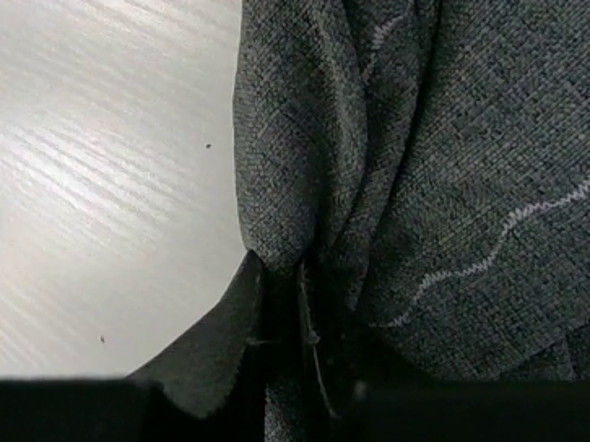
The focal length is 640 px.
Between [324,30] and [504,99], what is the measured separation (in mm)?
39

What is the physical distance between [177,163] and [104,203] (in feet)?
0.123

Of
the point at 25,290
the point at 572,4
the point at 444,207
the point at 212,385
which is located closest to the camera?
the point at 212,385

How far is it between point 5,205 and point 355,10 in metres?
0.170

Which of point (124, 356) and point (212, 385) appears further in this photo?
point (124, 356)

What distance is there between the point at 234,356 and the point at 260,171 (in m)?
0.052

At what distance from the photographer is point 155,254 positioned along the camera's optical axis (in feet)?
0.649

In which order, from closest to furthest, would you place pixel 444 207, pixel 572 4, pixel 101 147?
pixel 572 4
pixel 444 207
pixel 101 147

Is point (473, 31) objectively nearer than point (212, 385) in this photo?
No

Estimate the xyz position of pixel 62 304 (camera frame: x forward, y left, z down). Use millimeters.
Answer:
(231, 85, 30)

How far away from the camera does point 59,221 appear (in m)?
0.222

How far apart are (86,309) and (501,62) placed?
0.536ft

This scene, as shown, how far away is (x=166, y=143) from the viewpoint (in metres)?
0.185

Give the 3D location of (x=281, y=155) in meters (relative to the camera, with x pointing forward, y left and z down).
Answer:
(0.133, 0.003, -0.014)

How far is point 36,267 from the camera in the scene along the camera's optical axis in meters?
0.236

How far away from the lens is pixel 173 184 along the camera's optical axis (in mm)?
187

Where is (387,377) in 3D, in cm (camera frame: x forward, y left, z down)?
(8.4, -1.2, 2.0)

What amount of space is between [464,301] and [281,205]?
1.77 inches

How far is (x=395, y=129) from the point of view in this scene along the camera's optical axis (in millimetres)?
136

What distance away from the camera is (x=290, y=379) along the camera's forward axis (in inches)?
5.41

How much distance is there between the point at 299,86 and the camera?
0.131 meters

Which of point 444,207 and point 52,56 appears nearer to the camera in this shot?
point 444,207

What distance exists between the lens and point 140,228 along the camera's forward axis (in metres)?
0.199
